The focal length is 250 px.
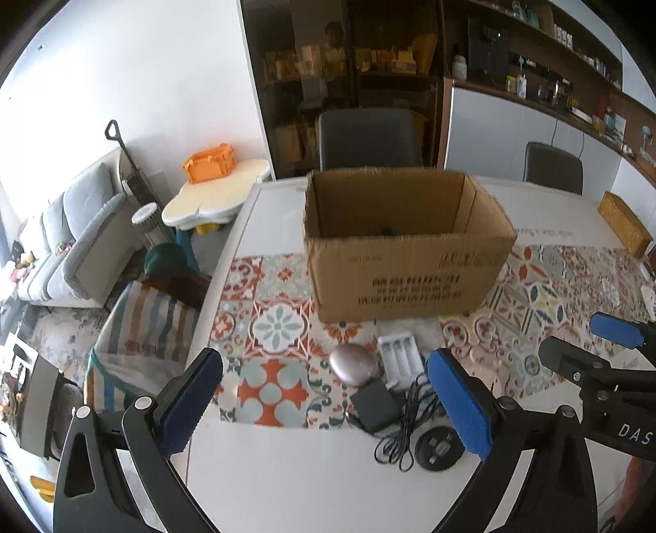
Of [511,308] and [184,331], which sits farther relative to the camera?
[184,331]

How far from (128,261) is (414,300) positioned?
6.479 feet

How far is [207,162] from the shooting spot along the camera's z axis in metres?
1.213

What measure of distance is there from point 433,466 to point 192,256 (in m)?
1.467

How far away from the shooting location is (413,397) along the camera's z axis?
0.237 metres

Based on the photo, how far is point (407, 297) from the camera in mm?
288

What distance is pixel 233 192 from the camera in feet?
3.769

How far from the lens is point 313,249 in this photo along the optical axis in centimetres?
23.5

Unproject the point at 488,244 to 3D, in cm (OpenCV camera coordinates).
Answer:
(16.4, -3.4, 21.4)

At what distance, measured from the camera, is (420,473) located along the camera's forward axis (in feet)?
0.659

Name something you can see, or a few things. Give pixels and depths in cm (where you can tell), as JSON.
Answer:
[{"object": "white table", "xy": [287, 484], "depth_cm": 20.9}, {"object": "white battery charger", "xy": [399, 359], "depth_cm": 29.1}, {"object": "silvery oval case", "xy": [354, 364], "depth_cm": 27.3}, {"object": "black adapter", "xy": [375, 407], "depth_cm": 23.6}, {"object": "open cardboard box", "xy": [404, 271], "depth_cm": 25.2}, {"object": "tangled black cord", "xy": [404, 441]}]

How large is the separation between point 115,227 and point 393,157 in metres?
1.760

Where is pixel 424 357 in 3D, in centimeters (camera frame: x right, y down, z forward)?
(12.7, 10.0, 29.4)

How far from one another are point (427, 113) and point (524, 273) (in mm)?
1045

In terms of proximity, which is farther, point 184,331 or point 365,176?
point 184,331

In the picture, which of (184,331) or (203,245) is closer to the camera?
(184,331)

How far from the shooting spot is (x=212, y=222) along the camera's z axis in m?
1.128

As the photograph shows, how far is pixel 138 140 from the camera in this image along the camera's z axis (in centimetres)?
121.0
